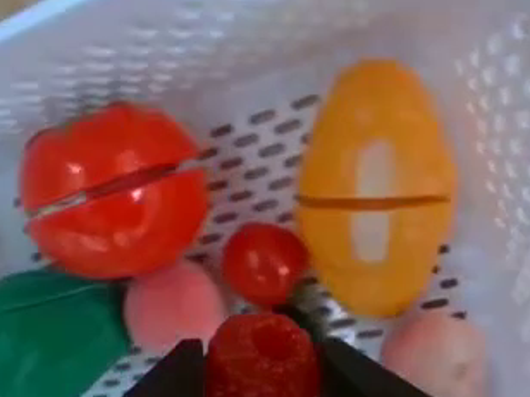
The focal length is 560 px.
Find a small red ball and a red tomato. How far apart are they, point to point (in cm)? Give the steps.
Small red ball: pixel (262, 262), depth ≈ 16.9 cm
Red tomato: pixel (112, 189), depth ≈ 15.0 cm
Difference across the image ≈ 4.6 cm
Depth difference = 16.9 - 15.0 = 1.9 cm
Distance = sqrt(difference across the image^2 + depth difference^2) = sqrt(4.6^2 + 1.9^2) = 5.0 cm
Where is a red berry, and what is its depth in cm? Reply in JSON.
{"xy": [257, 375], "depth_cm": 9.6}
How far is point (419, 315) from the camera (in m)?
0.174
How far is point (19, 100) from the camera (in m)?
0.145
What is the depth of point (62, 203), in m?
0.153
